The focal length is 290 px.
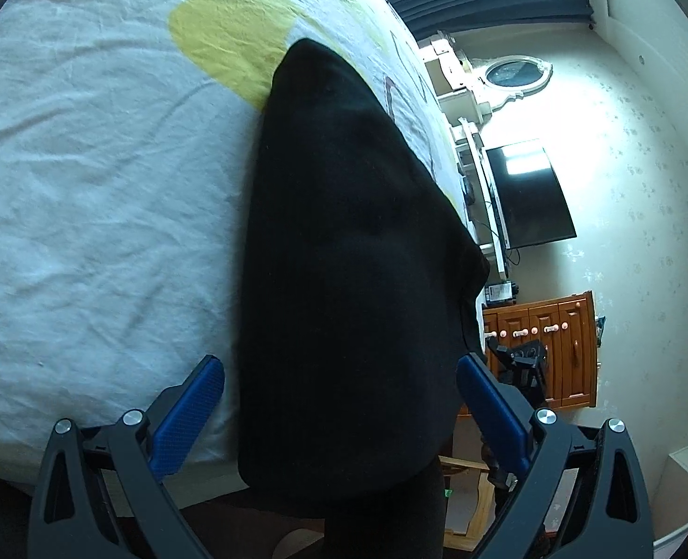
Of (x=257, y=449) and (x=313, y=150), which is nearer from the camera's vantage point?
(x=257, y=449)

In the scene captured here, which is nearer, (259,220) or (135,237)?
(135,237)

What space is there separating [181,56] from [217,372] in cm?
16.1

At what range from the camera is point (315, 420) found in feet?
0.36

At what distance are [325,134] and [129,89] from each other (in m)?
0.10

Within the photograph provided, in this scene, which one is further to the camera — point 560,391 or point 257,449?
point 560,391

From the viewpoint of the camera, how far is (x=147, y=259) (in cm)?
9.1

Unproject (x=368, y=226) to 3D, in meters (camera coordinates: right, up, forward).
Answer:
(0.012, 0.026, 0.142)

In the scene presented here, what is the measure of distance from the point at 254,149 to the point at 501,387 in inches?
6.57

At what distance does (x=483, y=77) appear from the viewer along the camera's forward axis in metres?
2.00

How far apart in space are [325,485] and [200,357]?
0.251ft

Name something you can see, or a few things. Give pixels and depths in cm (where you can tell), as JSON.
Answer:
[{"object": "patterned bed sheet", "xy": [84, 198]}, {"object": "black pants", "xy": [351, 263], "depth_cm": 12.7}, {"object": "wooden cabinet", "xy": [552, 348], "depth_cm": 121.7}, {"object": "television", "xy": [528, 193], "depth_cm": 161.7}]

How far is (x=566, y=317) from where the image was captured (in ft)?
3.92

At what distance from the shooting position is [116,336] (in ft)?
0.25

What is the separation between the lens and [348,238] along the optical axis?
131mm

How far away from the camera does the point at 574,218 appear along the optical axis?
154.1 centimetres

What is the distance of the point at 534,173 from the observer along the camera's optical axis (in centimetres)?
163.0

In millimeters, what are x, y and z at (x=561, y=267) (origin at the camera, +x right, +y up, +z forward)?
(1486, 78, 1565)
